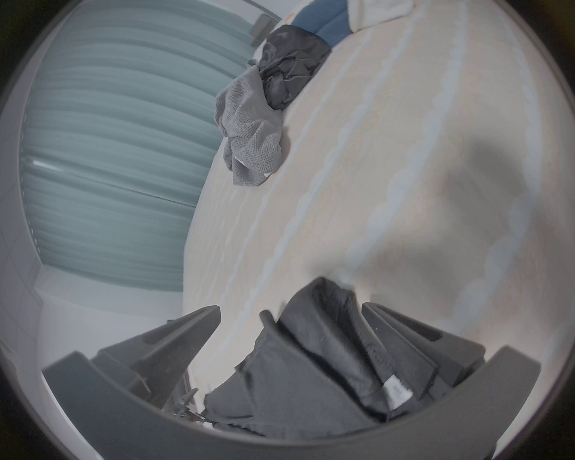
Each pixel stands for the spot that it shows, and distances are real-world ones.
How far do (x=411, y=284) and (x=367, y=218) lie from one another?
0.181 feet

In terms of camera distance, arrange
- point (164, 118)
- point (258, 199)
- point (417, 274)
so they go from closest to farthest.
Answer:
point (417, 274) < point (258, 199) < point (164, 118)

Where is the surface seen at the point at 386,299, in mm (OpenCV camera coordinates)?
(65, 45, 86)

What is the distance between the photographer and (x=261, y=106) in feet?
0.737

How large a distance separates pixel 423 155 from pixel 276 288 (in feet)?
0.604

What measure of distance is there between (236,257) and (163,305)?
8.104 feet

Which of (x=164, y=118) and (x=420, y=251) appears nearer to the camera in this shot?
(x=420, y=251)

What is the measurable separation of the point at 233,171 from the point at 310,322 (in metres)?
0.277

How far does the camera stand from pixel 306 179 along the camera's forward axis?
0.552 ft

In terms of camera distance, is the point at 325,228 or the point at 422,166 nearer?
the point at 422,166

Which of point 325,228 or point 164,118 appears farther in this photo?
point 164,118

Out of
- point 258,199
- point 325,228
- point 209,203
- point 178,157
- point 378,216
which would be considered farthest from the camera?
point 178,157

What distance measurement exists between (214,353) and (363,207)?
0.452 metres

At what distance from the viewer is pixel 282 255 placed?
0.573 ft

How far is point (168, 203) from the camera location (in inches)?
51.07

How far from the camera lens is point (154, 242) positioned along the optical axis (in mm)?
1480

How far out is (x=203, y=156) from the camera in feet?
3.883

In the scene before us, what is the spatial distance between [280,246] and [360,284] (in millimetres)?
100

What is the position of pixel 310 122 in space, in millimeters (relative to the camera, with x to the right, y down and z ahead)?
(31, -148, 186)

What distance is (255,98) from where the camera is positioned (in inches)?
8.12

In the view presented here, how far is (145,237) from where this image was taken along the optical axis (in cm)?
139.3

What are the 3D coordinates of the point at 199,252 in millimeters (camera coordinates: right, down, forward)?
(-370, 91, 596)

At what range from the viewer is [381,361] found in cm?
7.3
